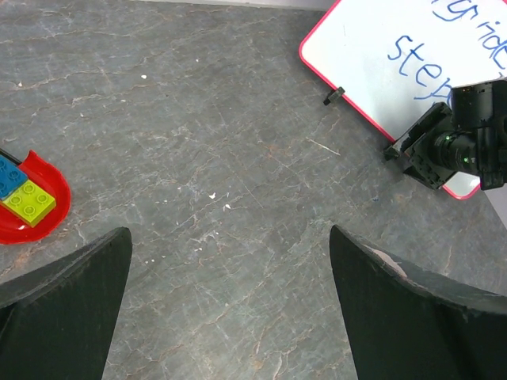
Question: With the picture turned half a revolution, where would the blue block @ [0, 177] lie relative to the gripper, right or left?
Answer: right

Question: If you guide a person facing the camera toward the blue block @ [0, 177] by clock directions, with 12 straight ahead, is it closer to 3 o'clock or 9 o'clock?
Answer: 3 o'clock

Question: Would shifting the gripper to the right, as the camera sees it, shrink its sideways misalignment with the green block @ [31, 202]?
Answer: no

